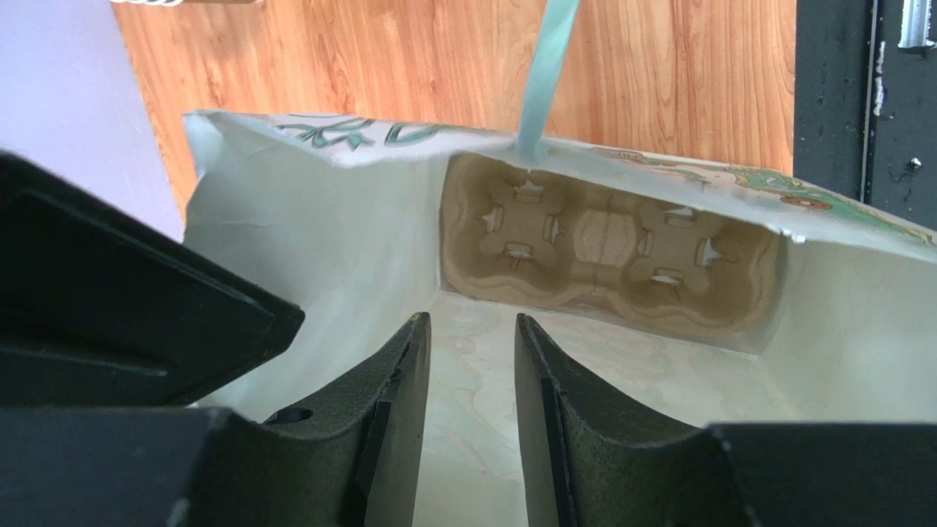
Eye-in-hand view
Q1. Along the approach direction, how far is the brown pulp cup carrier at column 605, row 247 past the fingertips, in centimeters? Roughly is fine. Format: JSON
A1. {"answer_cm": 13}

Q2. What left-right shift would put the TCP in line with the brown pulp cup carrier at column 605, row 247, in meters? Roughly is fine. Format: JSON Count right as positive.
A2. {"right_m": 0.08}

